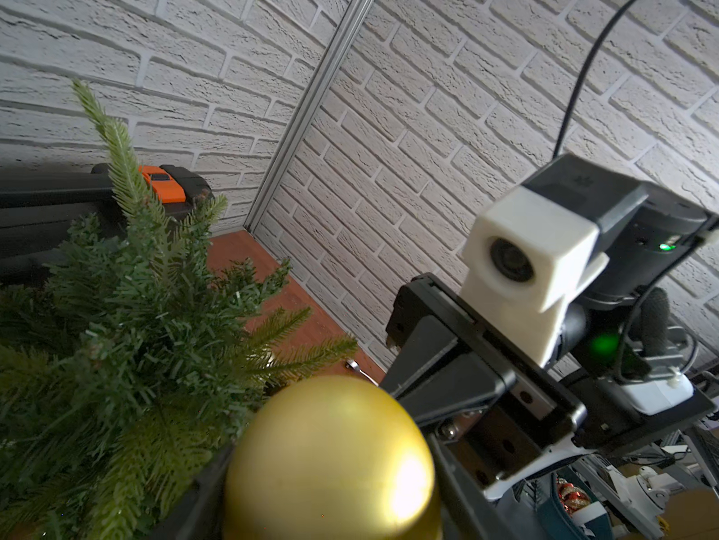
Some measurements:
Query: Work out whether the point at (79,164) or the point at (121,287) is the more distant one.
Result: The point at (79,164)
Query: Is the point at (68,186) more in the foreground than the point at (88,311)? (Y/N)
Result: N
Query: What's the z-distance of the point at (201,83) from the camera?
Result: 49.7 cm
Query: What distance separates the point at (409,244) from the camera?
Result: 80.0 cm
Query: distance from the point at (88,311) to the point at (201,83)?
Result: 45.9 cm
Query: What is the depth value of the point at (395,77)?
Result: 71.3 cm
